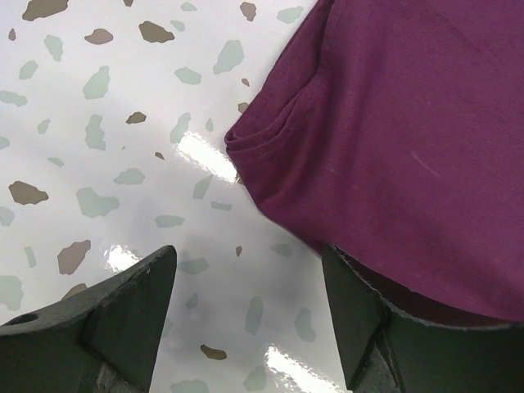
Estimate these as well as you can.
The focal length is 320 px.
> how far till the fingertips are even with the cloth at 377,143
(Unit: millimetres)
51 millimetres or so.
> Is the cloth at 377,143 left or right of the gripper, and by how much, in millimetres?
I'd say 66 millimetres right.
